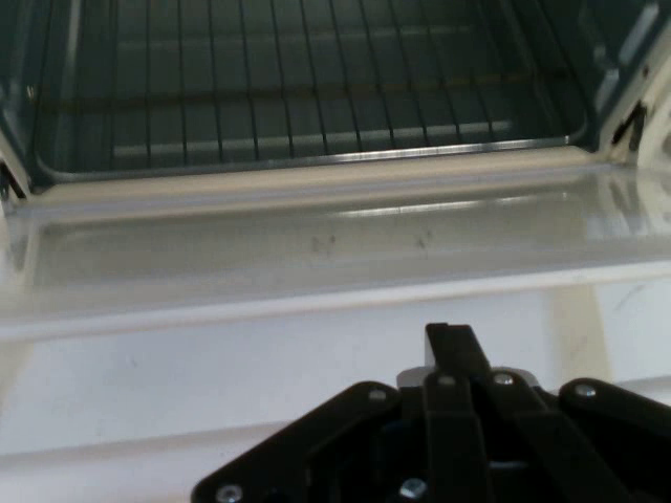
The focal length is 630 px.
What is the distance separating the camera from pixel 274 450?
115 millimetres

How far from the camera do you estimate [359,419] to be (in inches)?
4.90

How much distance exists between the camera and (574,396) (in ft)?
0.44

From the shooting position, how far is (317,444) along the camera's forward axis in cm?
11.6

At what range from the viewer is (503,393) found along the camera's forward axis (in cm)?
13.2

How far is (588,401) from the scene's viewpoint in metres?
0.13

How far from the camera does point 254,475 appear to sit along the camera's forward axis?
10.8cm
